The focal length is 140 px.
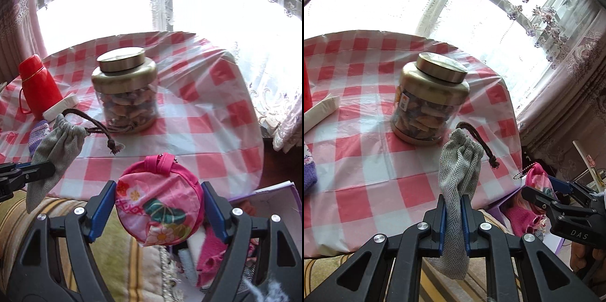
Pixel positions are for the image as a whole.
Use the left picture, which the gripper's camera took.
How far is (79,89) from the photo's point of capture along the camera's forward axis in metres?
0.49

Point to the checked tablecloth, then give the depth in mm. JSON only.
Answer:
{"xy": [203, 144], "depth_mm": 291}

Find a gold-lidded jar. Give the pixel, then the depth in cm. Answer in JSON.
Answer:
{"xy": [126, 90], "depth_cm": 23.5}

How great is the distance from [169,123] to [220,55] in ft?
0.74

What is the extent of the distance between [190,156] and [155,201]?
193mm

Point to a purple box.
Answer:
(296,209)

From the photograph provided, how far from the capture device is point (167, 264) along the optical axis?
14.6 cm

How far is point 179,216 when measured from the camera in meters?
0.10

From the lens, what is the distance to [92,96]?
1.450 ft

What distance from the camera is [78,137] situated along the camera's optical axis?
0.486 feet

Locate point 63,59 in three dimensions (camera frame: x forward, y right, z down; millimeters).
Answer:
(495, -436, -436)

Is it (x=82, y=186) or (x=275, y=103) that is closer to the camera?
(x=82, y=186)

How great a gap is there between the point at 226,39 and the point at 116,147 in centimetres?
76.6

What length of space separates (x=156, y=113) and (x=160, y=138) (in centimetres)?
6.9

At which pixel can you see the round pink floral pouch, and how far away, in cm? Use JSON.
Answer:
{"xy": [160, 204], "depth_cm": 9.9}

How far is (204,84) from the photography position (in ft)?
1.03

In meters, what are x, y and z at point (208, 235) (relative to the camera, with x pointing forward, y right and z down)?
(0.215, 0.102, 0.157)

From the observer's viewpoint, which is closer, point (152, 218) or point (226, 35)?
point (152, 218)

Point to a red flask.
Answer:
(39, 86)

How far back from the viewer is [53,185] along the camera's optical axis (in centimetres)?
13.9

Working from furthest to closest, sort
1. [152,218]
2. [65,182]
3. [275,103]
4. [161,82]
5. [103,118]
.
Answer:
[275,103], [161,82], [103,118], [65,182], [152,218]

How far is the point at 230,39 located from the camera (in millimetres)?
473
